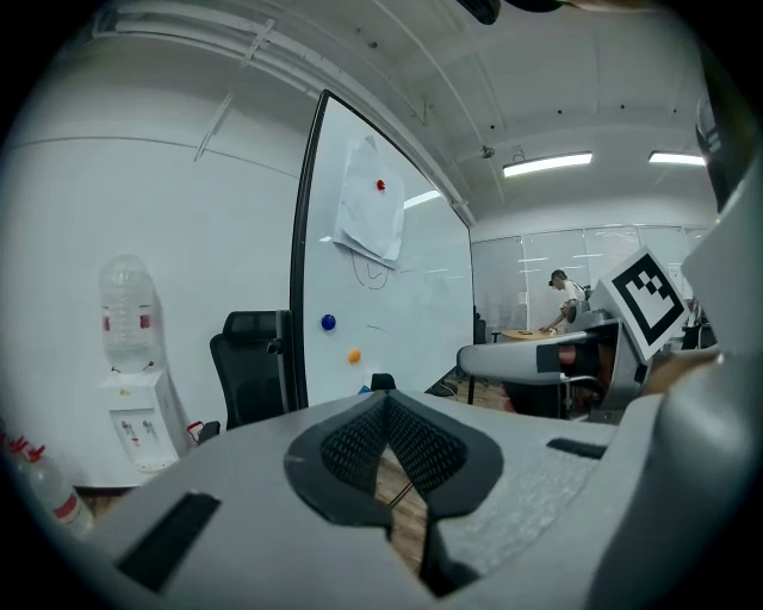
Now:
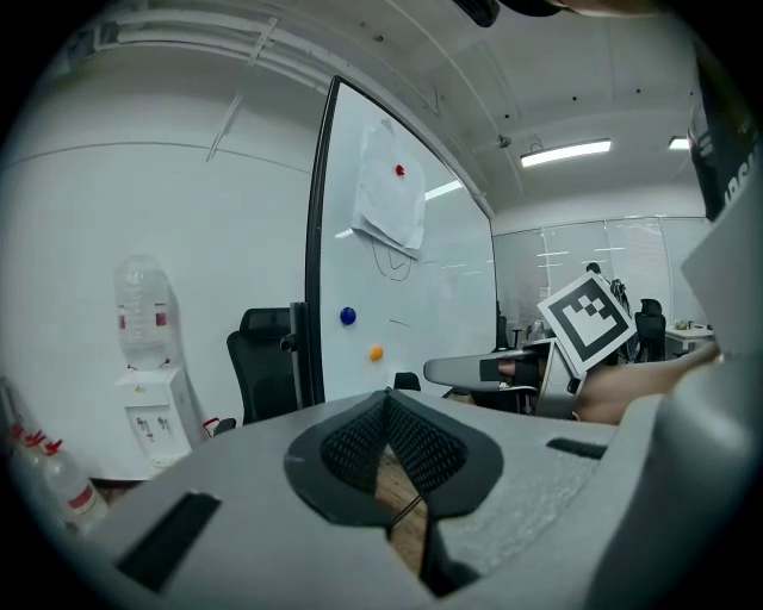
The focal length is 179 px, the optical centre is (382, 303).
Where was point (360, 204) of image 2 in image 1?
[341, 219]
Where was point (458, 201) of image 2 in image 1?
[437, 210]
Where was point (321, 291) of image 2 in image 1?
[304, 299]
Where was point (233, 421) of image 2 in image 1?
[217, 424]
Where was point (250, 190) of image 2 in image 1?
[236, 192]
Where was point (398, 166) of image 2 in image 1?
[379, 180]
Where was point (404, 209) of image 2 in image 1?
[383, 222]
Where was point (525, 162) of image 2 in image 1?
[507, 172]
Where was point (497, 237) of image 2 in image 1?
[476, 244]
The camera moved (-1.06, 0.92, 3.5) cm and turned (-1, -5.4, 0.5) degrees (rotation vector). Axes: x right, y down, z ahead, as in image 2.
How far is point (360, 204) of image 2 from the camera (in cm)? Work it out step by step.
In image 1: (341, 219)
Lens distortion: too large to triangulate
Estimated depth ≈ 30.9 cm
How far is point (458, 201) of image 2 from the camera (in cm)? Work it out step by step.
In image 1: (437, 210)
Lens distortion: too large to triangulate
Estimated depth ≈ 68.1 cm
